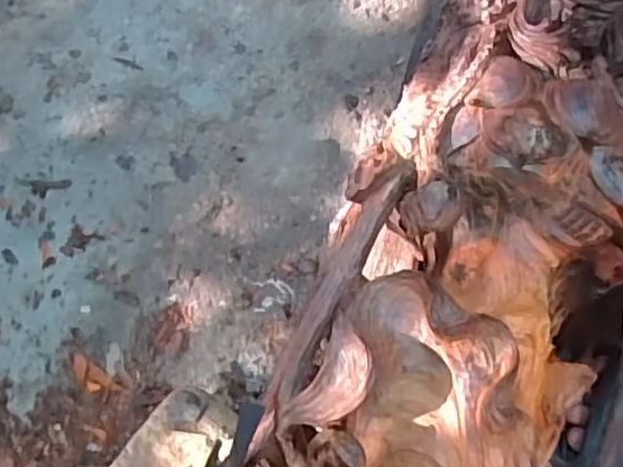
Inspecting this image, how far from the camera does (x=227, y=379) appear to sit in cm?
52.0

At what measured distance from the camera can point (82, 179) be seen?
1.849ft

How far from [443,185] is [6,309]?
0.39 m

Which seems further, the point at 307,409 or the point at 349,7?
the point at 349,7

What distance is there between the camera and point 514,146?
0.32m

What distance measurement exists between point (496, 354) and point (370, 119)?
0.30 meters

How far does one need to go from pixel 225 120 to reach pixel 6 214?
19.7 centimetres

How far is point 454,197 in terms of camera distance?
12.54 inches

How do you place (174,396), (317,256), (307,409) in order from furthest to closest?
1. (317,256)
2. (174,396)
3. (307,409)

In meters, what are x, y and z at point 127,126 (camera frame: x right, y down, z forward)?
(-0.156, -0.094, 0.564)

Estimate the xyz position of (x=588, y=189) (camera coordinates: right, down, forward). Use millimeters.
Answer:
(137, -23, 315)

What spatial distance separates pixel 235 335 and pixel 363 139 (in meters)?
0.19

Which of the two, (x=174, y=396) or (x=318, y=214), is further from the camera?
(x=318, y=214)

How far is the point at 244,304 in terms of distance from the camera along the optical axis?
52.7 cm

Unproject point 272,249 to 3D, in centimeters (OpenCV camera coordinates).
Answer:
(-3.1, 1.1, 53.8)

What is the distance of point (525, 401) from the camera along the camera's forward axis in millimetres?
322

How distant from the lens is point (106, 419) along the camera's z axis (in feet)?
1.73

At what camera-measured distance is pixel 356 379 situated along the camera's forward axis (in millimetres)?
287

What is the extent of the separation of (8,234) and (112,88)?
0.490 feet

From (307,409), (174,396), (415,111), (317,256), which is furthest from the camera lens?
(317,256)

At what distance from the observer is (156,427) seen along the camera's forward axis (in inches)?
17.87

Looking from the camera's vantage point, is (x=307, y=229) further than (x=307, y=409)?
Yes

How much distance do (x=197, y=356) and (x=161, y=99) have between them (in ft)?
0.72
